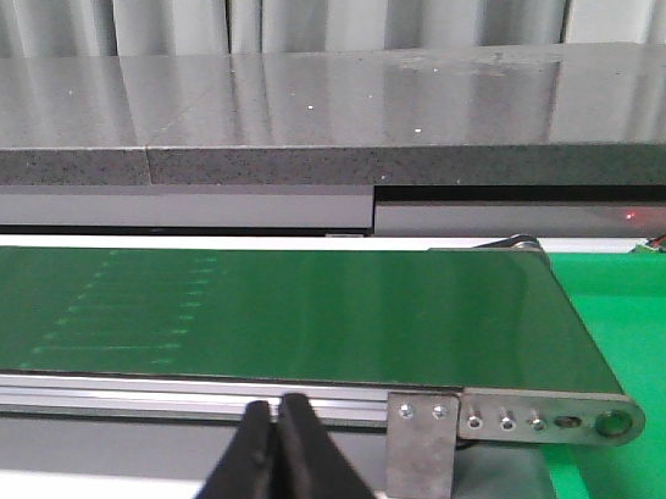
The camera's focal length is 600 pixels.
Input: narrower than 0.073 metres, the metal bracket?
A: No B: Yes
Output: B
